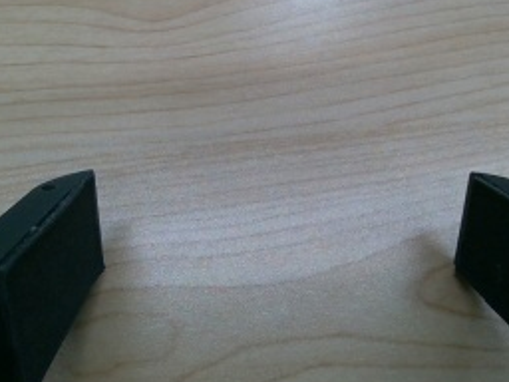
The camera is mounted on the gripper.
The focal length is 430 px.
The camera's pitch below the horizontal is 65°.
